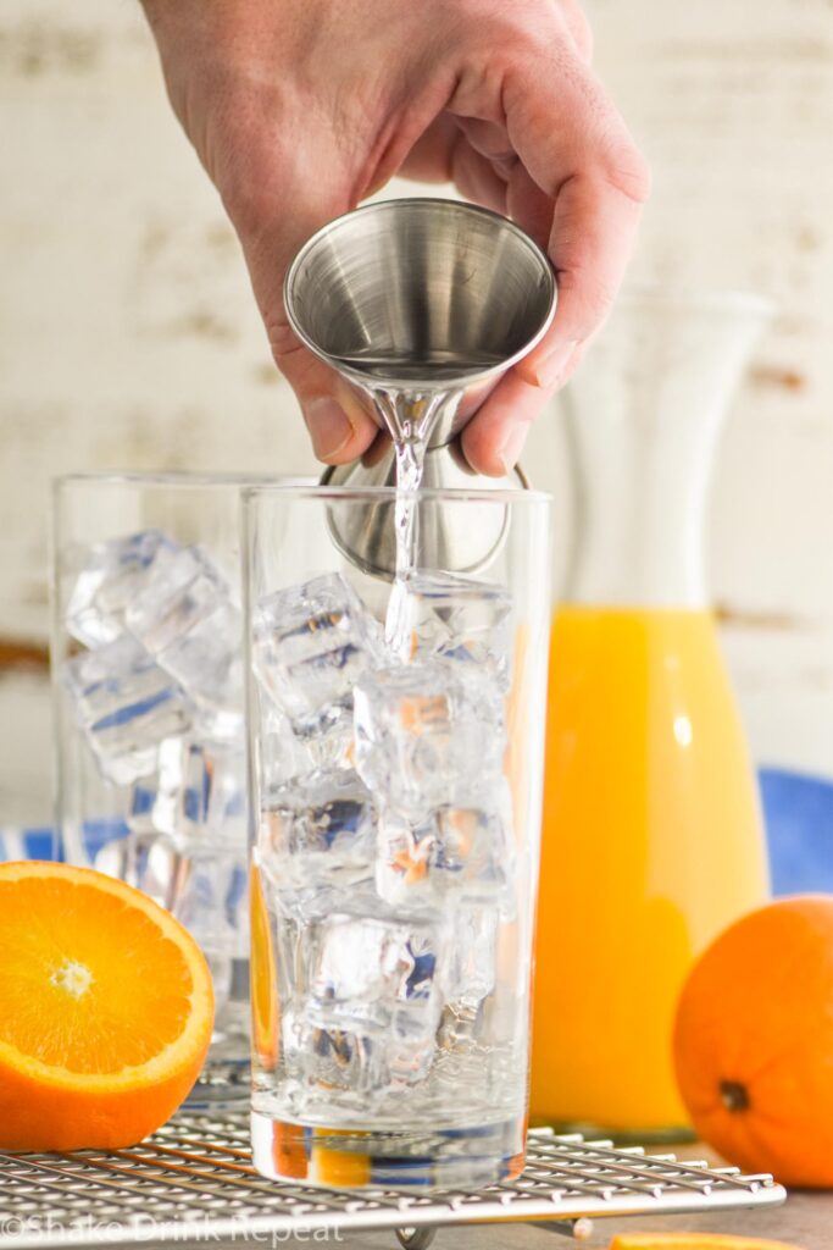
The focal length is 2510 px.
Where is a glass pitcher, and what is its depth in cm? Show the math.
Position in the image: (637, 723)
Opposite edges: (612, 1129), (662, 292)
Size in the image = sqrt((662 - 612)^2 + (1129 - 292)^2) = 838 px
Real size: about 22.2 cm
Distance from the camera = focal length * real size / size in the image = 2510 * 22.2 / 838 = 66.5 cm
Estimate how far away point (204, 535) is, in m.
0.607
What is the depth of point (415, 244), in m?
0.574
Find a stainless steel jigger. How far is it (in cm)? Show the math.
Position in the image: (418, 349)
Opposite edges: (422, 199), (422, 559)
Size in the image = 559 - 199 = 360 px
Real size: about 8.2 cm
Distance from the camera = focal length * real size / size in the image = 2510 * 8.2 / 360 = 57.2 cm
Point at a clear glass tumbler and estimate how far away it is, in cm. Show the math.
Position in the image: (394, 833)
Opposite edges: (388, 1183), (394, 492)
Size in the image = sqrt((394 - 388)^2 + (1183 - 492)^2) = 691 px
Real size: about 13.7 cm
Distance from the camera = focal length * real size / size in the image = 2510 * 13.7 / 691 = 49.8 cm
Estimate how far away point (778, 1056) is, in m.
0.582
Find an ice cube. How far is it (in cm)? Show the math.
Position in the image: (193, 630)
Opposite edges: (162, 563), (235, 733)
Size in the image = sqrt((235 - 162)^2 + (733 - 563)^2) = 185 px
Real size: about 4.4 cm
Distance from the camera = focal length * real size / size in the image = 2510 * 4.4 / 185 = 59.7 cm
